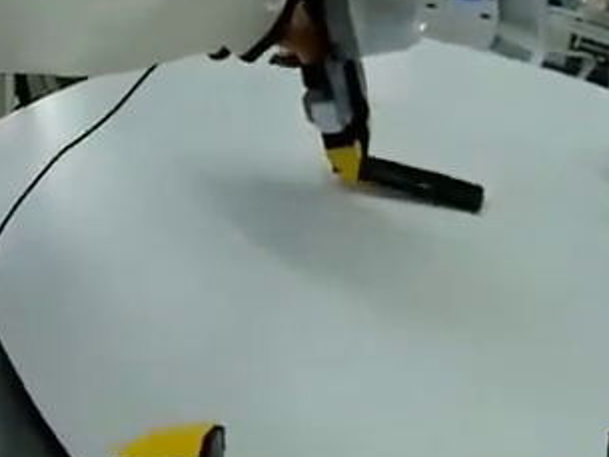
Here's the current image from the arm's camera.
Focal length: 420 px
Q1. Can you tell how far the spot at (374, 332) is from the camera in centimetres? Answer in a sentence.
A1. Along the camera's viewing axis, the spot at (374, 332) is 27.1 centimeters out.

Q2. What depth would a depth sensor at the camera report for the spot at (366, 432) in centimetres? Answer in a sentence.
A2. Seen from the camera, the spot at (366, 432) lies at a depth of 21.2 centimeters.

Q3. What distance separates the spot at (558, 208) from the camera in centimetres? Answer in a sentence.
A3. The spot at (558, 208) lies at roughly 37.8 centimeters from the camera.

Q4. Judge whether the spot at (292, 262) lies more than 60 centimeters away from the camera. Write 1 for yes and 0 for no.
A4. 0

